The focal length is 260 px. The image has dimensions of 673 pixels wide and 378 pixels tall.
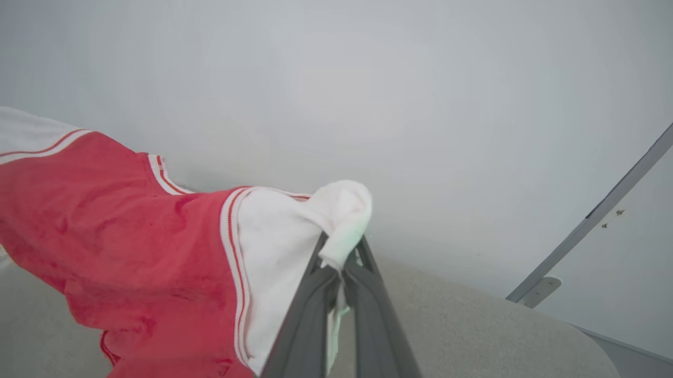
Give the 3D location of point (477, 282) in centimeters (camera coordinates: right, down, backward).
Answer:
(33.8, 22.7, -62.4)

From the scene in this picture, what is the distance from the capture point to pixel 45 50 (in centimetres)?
69.8

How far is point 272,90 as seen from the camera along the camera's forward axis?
0.519m

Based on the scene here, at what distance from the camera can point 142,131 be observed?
2.522 feet

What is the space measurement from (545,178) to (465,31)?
0.895 feet

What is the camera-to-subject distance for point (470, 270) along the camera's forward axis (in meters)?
0.613

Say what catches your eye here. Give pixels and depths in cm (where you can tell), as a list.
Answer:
- pale bracket (539, 291): 63.8 cm
- slanted grey bar (593, 214)

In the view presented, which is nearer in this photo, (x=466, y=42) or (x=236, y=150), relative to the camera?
(x=466, y=42)

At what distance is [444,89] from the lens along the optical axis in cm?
40.8

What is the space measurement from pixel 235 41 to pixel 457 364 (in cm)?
64.5

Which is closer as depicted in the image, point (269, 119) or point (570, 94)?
point (570, 94)

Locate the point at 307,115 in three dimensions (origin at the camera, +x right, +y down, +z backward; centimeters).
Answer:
(-5.6, -14.5, -52.4)

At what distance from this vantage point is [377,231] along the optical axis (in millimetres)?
649

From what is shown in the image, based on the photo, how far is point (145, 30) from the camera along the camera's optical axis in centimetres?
54.5

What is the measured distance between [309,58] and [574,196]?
1.662ft

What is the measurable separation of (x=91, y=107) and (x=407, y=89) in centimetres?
93.4

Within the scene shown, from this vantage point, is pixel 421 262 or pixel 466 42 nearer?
pixel 466 42

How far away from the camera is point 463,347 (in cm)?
38.0
